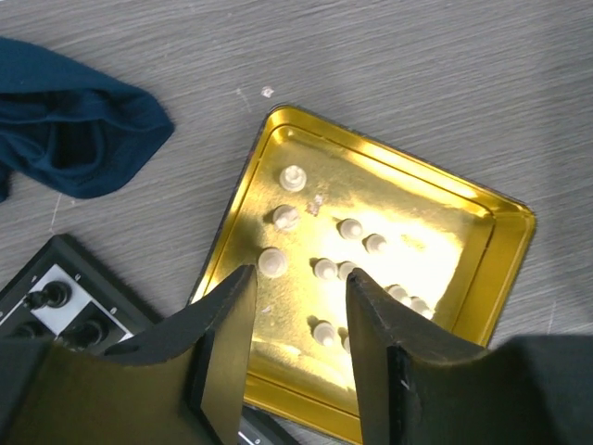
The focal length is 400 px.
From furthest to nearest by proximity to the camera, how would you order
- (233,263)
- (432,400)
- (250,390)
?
(233,263) → (250,390) → (432,400)

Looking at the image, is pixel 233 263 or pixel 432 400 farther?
pixel 233 263

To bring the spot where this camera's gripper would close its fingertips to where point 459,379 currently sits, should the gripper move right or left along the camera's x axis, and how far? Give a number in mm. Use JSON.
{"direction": "right", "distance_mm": 17}

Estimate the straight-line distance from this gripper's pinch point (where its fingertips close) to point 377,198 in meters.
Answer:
0.14

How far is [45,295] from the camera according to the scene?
0.25m

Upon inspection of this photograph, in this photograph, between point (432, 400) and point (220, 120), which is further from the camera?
point (220, 120)

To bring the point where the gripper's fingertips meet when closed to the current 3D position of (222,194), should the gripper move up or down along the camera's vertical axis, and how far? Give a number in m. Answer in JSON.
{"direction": "up", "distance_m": 0.039}

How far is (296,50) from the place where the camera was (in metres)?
0.28

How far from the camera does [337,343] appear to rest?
0.899 ft

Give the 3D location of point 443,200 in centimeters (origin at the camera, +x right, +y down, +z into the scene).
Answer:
(10.2, -1.5, 27.6)

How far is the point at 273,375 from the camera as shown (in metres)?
0.27

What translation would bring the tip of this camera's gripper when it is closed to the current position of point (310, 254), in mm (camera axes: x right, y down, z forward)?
(9, 2, 125)

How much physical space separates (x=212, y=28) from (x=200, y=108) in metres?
0.06

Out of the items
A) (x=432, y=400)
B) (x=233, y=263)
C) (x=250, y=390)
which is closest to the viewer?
(x=432, y=400)

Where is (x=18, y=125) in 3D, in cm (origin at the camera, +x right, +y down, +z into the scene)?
(-17.1, -6.0, 24.9)

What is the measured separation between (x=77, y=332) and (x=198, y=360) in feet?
0.73

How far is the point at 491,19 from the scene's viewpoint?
0.28 metres

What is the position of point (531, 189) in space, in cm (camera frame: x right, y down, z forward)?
(16.8, -2.3, 28.0)

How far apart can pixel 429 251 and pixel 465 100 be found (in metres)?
0.11

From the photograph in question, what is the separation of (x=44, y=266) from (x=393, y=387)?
0.26 metres

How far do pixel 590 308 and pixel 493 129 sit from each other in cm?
14.7

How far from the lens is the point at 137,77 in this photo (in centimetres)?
27.8

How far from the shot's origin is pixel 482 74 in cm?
28.1

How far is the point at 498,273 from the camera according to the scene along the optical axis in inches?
9.57

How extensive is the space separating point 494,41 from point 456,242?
146 mm

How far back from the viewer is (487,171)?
28.0 cm

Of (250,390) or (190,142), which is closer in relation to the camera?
(250,390)
